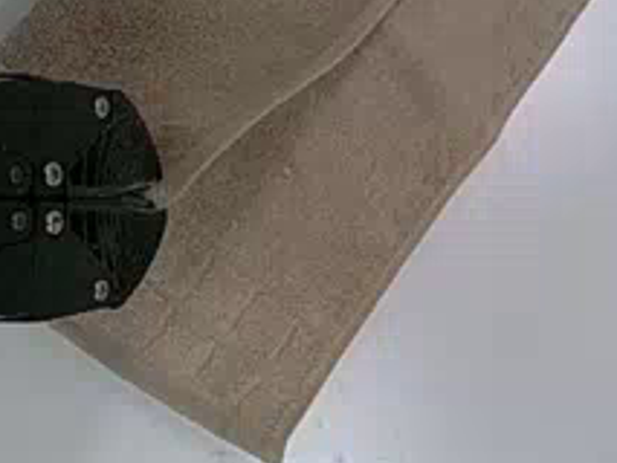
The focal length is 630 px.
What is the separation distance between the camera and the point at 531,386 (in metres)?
0.408

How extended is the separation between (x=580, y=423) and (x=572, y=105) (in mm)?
223

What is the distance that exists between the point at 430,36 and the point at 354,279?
0.453 feet

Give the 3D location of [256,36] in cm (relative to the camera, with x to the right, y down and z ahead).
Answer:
(-2.4, -9.1, 29.1)

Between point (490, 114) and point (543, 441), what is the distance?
0.225 meters

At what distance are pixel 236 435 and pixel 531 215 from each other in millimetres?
223

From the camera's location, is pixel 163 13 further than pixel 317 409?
No

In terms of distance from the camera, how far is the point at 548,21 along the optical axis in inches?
14.75

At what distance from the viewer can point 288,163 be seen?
309 mm

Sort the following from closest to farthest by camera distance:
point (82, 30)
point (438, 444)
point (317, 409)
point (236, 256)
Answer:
point (82, 30)
point (236, 256)
point (317, 409)
point (438, 444)

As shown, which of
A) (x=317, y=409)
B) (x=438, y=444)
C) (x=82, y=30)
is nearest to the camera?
(x=82, y=30)

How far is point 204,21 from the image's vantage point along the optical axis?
0.930 ft

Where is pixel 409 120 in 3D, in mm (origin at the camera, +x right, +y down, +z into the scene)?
(55, -60, 334)

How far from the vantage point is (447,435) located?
38.0 centimetres

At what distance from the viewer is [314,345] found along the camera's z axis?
12.68 inches

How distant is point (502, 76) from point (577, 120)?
79 millimetres

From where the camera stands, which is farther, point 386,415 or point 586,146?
point 586,146

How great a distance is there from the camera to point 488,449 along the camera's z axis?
39.7cm

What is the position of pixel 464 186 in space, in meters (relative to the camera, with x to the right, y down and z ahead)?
(0.093, -0.027, 0.366)

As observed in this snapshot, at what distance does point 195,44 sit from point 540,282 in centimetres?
26.3

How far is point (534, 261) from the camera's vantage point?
1.303 ft

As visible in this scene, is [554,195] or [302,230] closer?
[302,230]

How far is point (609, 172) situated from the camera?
42.1cm
